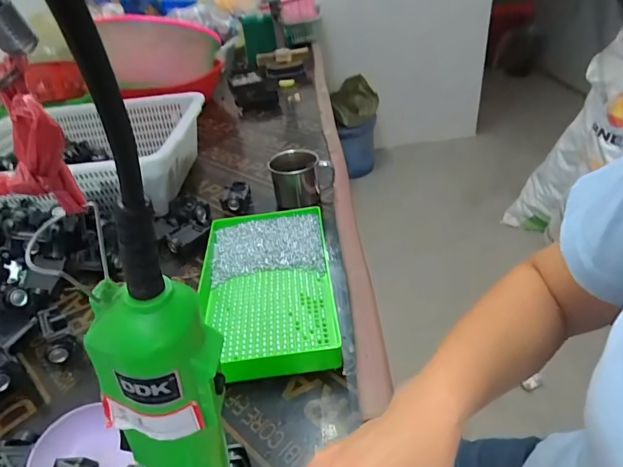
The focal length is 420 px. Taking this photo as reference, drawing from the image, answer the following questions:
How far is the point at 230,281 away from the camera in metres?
0.510

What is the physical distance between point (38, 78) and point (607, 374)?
4.620 feet

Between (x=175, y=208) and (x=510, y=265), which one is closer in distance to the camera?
(x=175, y=208)

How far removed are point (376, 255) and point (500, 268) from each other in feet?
1.730

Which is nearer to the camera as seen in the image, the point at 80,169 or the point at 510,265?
the point at 80,169

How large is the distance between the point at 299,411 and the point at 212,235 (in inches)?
10.85

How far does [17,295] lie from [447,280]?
161.6cm

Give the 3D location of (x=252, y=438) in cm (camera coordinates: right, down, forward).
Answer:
(-5.0, 17.5, 36.1)

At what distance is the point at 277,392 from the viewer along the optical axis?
1.299ft

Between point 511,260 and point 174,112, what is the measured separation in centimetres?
153.9

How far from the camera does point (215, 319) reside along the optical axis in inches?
18.44

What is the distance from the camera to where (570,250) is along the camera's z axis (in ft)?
1.077

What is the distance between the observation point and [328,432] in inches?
14.15

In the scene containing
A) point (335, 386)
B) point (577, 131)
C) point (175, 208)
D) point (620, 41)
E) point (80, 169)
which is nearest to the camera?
point (335, 386)

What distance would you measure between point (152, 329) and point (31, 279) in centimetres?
53.4

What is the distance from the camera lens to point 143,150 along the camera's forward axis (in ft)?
2.857

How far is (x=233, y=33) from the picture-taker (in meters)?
1.538

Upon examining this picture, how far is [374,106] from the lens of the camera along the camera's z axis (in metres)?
2.330

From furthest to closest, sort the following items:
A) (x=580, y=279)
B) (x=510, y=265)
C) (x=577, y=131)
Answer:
(x=510, y=265), (x=577, y=131), (x=580, y=279)

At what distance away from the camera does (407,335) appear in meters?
1.754

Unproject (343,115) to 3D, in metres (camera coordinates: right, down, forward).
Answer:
(0.167, -0.612, 2.196)

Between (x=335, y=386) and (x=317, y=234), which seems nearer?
(x=335, y=386)

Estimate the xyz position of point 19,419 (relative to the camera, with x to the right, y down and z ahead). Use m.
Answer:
(-0.279, 0.178, 0.403)
